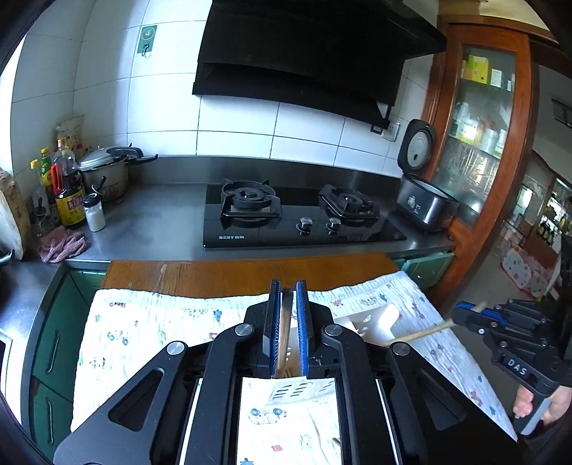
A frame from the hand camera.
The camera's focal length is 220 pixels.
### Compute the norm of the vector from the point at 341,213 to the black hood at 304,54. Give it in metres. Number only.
0.66

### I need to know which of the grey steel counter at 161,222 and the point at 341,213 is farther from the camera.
point at 341,213

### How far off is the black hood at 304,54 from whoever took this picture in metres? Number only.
0.65

